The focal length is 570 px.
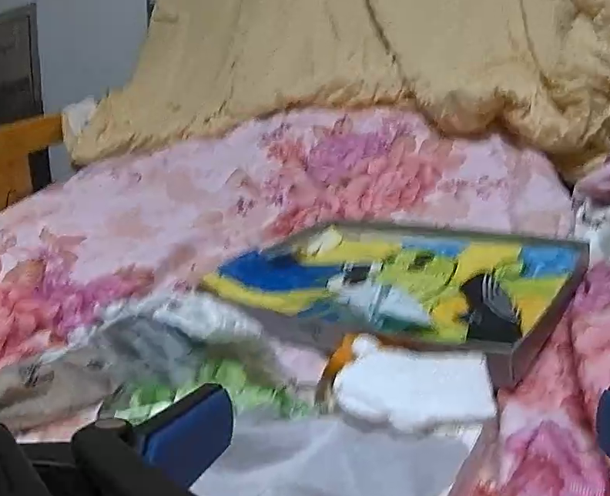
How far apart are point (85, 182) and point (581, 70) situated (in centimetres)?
77.1

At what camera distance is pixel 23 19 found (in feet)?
5.497

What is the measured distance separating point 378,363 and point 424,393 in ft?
0.120

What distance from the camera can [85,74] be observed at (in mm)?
1664

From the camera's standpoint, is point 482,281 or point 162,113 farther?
point 162,113

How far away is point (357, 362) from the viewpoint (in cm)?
35.5

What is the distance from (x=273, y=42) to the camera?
43.12 inches

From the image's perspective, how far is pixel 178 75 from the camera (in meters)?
1.250

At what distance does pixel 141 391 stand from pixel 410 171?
1.948 feet

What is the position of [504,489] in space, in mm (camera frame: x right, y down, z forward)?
(103, 131, 274)

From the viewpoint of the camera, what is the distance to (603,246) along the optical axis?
1.938 ft

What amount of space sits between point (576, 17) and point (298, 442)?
854mm

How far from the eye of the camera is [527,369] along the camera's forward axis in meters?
0.423

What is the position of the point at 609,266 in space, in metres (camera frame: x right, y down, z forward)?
(0.299, 0.018, 0.508)

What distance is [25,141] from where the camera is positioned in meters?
0.914

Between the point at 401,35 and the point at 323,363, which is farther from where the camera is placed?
the point at 401,35

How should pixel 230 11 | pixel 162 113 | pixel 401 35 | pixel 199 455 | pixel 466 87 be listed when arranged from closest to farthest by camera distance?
pixel 199 455 → pixel 466 87 → pixel 401 35 → pixel 162 113 → pixel 230 11

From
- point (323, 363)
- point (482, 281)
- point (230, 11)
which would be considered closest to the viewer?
point (323, 363)

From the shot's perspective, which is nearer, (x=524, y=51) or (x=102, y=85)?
(x=524, y=51)

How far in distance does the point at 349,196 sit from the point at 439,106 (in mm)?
207

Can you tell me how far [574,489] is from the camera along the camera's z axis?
25.9 cm

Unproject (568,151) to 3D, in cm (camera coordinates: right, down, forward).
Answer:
(39.7, -15.0, 79.8)

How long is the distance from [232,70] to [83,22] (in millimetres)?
824
